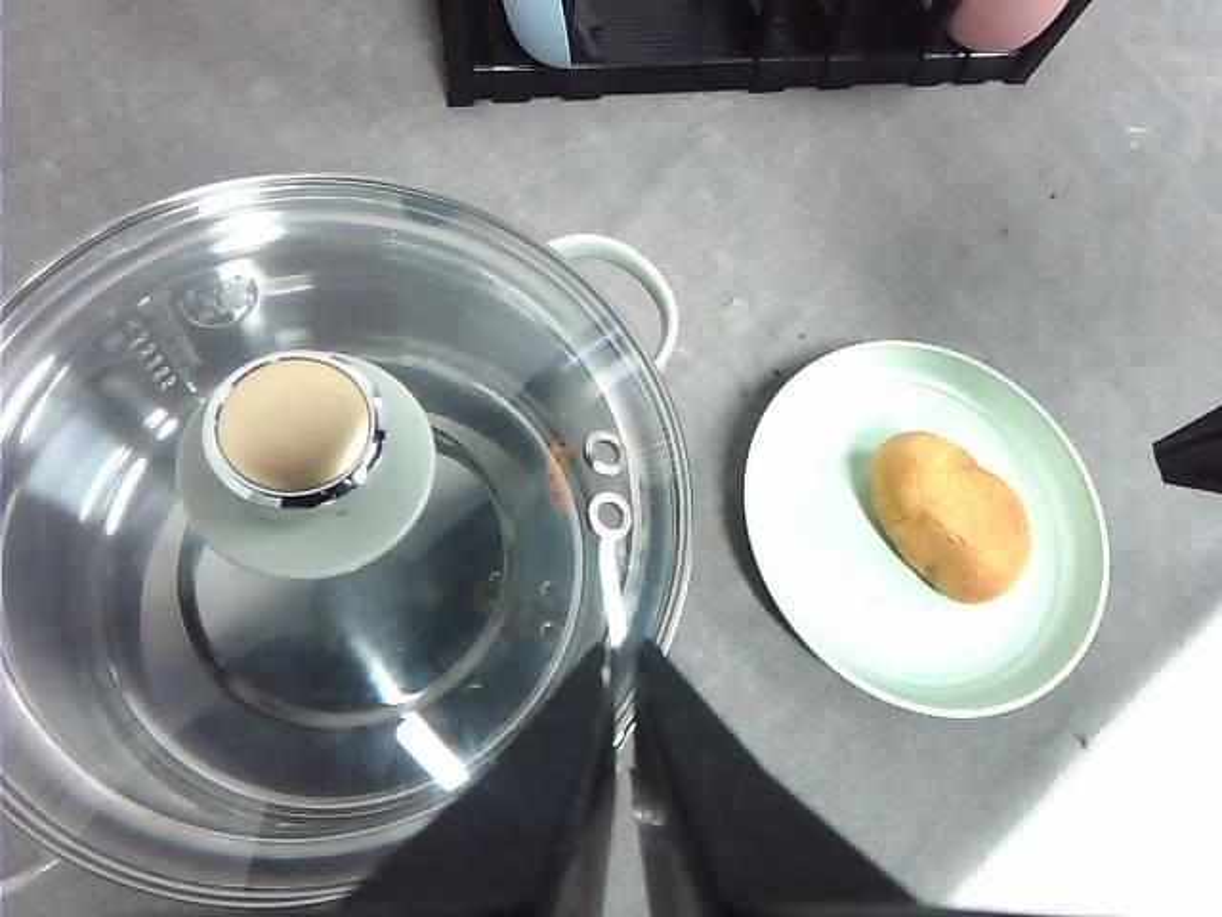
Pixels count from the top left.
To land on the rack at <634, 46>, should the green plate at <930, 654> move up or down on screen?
up
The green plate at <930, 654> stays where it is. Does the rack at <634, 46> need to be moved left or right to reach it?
right
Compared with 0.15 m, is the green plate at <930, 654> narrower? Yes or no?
no
